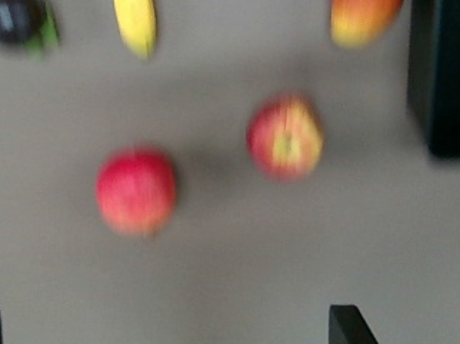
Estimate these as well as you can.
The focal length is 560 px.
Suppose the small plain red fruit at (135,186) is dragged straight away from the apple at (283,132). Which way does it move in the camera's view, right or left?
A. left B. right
A.
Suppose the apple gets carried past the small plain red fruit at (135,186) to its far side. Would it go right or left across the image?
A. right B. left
B.
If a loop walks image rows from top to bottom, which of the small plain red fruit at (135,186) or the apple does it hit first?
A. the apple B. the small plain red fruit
A.
